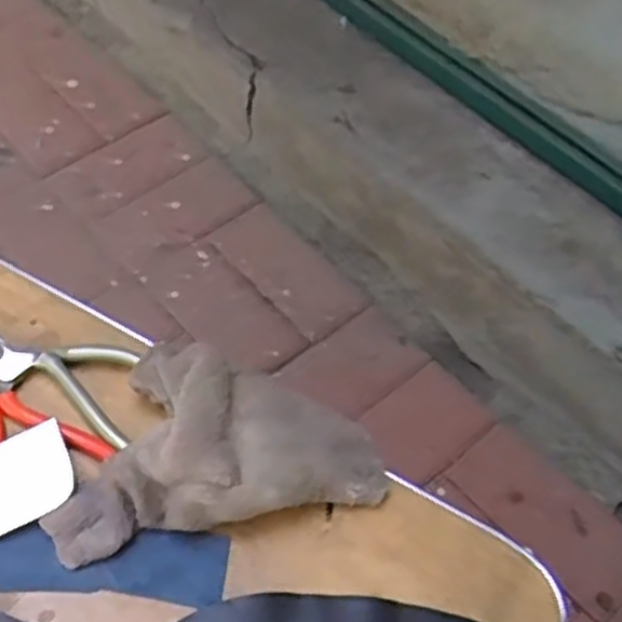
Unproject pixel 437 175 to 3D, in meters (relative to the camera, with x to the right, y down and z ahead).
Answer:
(0.185, -0.198, 1.212)

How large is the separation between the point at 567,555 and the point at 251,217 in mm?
684

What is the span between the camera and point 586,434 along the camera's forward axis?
110.3cm

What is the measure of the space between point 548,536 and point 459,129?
0.64 m

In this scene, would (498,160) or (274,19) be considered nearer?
(498,160)

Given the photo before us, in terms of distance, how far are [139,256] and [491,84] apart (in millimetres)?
619

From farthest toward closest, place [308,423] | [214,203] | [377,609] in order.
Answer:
[214,203] → [308,423] → [377,609]

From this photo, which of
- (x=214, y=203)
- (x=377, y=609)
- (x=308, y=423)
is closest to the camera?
(x=377, y=609)

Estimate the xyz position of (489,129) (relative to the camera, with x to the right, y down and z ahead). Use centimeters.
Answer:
(28.1, -28.7, 130.8)

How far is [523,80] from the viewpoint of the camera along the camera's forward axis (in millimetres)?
1287

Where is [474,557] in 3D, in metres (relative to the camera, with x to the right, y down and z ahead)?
(0.090, 0.135, 0.458)

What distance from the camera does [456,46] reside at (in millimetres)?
1369

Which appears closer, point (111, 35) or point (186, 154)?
point (186, 154)

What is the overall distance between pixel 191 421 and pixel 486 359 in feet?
2.62

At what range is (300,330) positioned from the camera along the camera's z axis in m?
1.20

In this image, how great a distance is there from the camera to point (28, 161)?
1386 millimetres

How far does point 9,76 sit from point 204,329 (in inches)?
25.79

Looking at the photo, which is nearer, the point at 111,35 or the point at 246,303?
the point at 246,303

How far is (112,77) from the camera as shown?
1.59 m

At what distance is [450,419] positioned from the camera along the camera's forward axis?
113.6 centimetres

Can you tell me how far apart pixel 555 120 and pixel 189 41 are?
2.023ft

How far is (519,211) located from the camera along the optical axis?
1.17m

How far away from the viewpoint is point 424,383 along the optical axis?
1.15 metres
